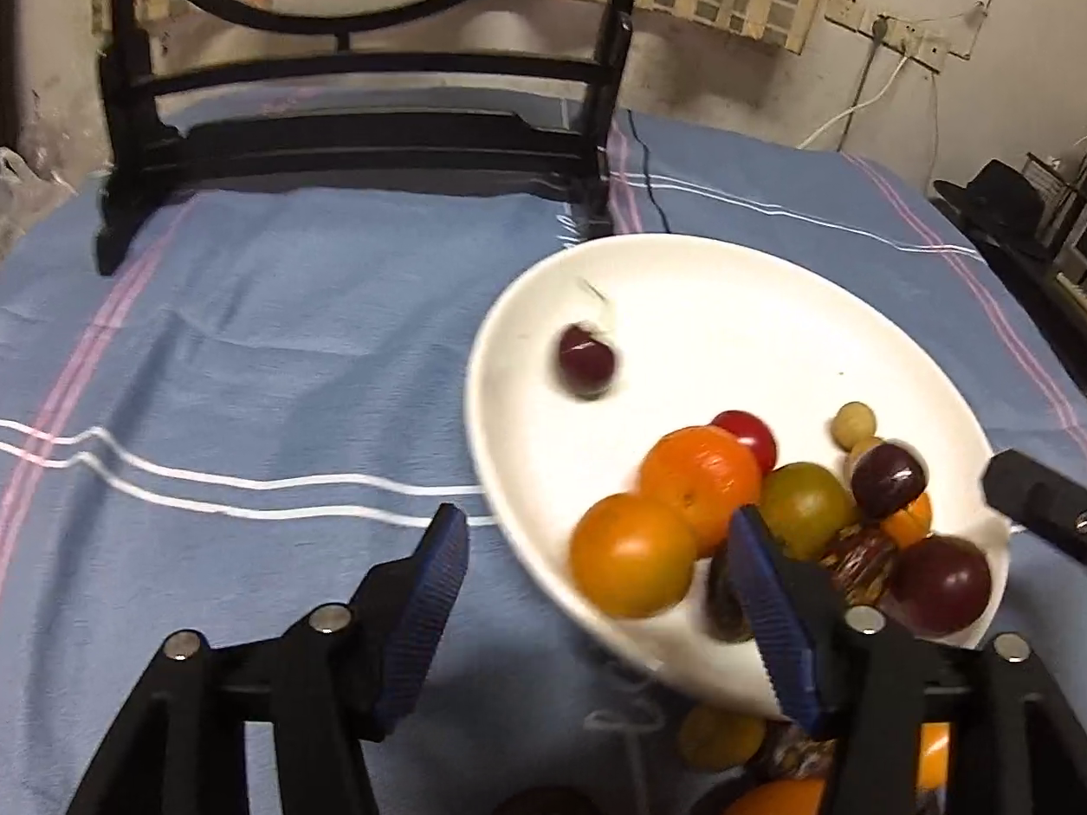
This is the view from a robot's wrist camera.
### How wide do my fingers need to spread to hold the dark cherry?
The estimated width of the dark cherry is 2.9 centimetres.

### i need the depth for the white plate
The white plate is at a depth of 28.8 centimetres.

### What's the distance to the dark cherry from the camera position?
The photo places the dark cherry at a depth of 22.0 centimetres.

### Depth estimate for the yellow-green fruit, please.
The yellow-green fruit has a depth from the camera of 16.8 centimetres.

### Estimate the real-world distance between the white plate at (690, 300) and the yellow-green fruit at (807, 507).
The distance of the white plate from the yellow-green fruit is about 15.0 centimetres.

